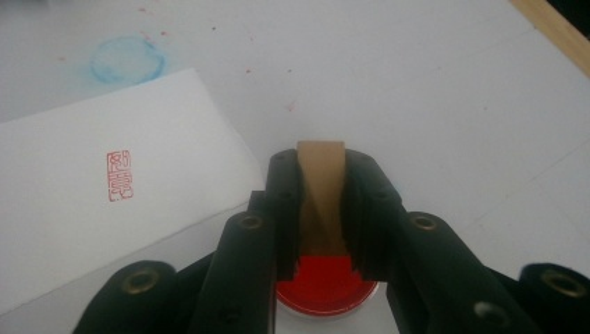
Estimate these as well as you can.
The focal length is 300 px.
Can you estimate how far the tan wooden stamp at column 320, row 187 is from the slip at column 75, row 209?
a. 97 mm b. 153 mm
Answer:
b. 153 mm
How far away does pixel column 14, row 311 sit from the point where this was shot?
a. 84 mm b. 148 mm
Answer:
b. 148 mm
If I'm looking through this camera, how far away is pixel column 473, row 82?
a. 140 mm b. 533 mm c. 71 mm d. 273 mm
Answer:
d. 273 mm
